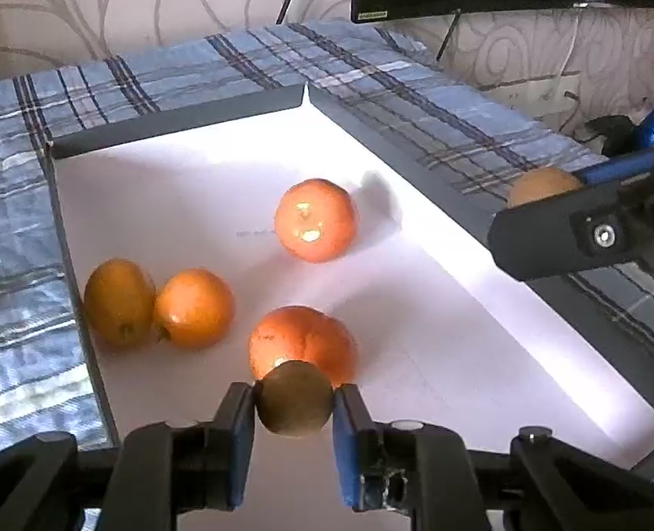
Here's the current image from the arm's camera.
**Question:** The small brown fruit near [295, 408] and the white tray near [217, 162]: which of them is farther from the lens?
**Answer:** Comparing how far the small brown fruit near [295, 408] and the white tray near [217, 162] are from the camera, the farther is the white tray.

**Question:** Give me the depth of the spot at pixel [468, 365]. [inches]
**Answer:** Relative to the camera, the spot at pixel [468, 365] sits at a depth of 9.3 in.

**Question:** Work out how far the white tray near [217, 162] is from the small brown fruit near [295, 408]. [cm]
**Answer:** In the real scene, the white tray near [217, 162] and the small brown fruit near [295, 408] are separated by 23.6 cm, point to point.

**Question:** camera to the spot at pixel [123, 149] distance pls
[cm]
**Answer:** The distance between the lens and the spot at pixel [123, 149] is 33.0 cm.

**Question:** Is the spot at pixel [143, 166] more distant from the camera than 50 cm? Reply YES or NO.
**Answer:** NO.

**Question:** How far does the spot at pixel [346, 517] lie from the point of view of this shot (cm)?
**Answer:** Along the camera's viewing axis, the spot at pixel [346, 517] is 18.3 cm out.

